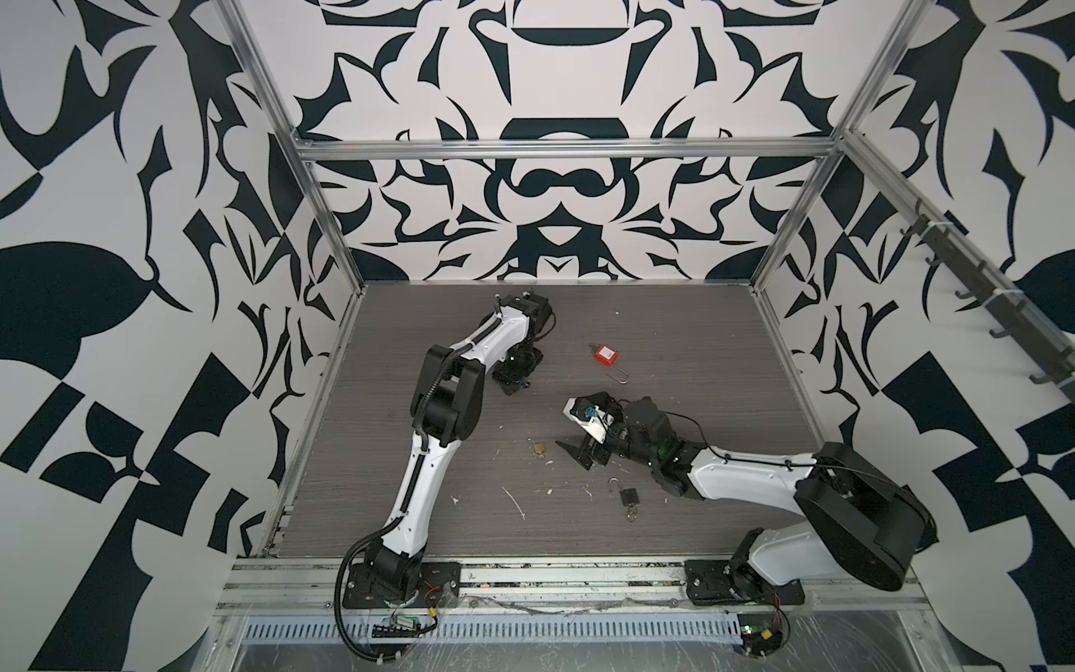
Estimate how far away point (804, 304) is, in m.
1.089
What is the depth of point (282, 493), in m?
0.907
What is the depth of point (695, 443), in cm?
67.7
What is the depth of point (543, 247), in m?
1.191
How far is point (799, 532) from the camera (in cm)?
56.9
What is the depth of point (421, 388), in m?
0.640
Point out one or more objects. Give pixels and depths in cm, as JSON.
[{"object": "aluminium front rail", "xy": [485, 583], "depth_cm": 76.2}, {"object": "white cable duct", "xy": [716, 627], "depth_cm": 72.1}, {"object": "black padlock", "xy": [630, 498], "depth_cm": 85.1}, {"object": "red padlock", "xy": [604, 354], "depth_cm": 106.4}]
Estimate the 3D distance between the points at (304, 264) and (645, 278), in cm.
93.1
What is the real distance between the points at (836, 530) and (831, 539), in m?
0.022
